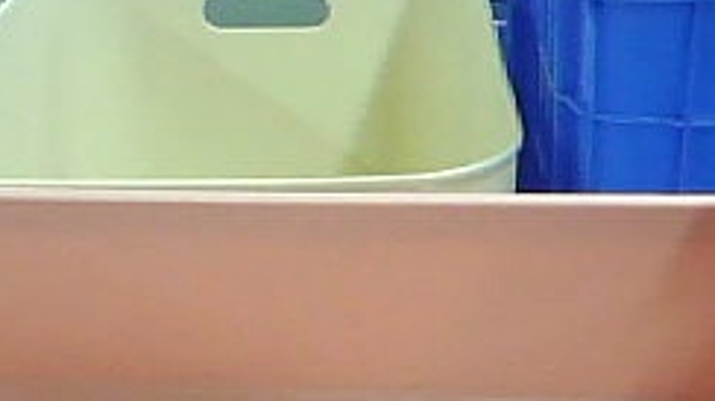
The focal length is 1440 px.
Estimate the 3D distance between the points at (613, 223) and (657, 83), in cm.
13.4
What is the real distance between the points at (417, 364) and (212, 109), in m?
0.442
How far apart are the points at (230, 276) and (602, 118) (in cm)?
18.0
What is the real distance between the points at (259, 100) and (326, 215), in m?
0.472
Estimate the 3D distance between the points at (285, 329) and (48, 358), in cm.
8.4
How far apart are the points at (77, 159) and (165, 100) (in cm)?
6.6
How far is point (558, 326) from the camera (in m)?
0.477
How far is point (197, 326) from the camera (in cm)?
47.8
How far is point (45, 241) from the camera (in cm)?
44.1
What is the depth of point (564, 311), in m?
0.471
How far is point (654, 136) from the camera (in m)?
0.564
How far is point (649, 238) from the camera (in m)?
0.442
